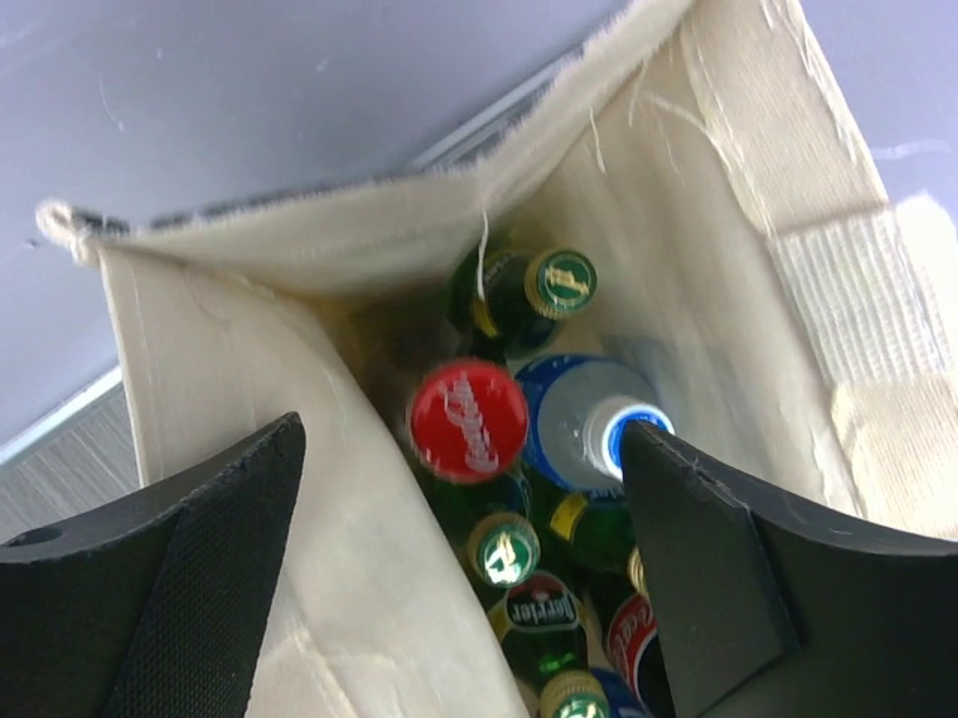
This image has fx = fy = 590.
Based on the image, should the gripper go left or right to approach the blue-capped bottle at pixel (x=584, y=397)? Right
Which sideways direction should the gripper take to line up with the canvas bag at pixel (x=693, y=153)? Right
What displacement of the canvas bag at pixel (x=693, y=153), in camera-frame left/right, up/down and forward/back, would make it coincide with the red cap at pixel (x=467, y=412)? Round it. Left 6 cm, down 7 cm and back 2 cm
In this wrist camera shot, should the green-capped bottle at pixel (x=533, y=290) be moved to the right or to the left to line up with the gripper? Left
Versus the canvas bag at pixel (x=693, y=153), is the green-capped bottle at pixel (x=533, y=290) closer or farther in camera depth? Farther
